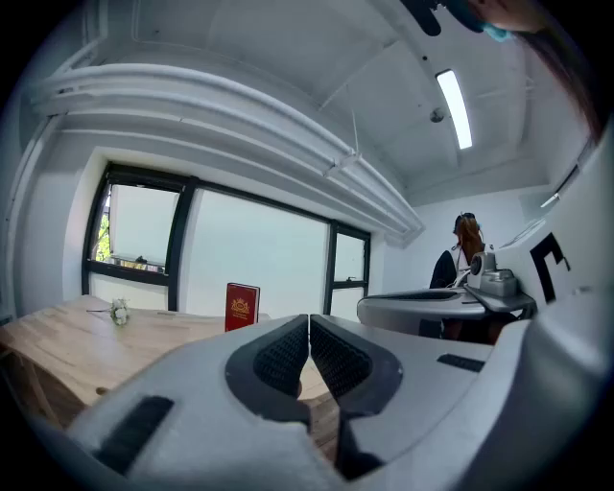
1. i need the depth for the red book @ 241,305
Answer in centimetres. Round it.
64 centimetres.
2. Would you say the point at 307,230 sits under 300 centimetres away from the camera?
Yes
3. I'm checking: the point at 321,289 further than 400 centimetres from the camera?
No
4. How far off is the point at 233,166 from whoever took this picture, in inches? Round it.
Roughly 39 inches from the viewpoint.
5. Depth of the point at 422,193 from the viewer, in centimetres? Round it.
It's 261 centimetres away.
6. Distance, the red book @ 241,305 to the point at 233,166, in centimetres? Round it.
Best guess: 102 centimetres.
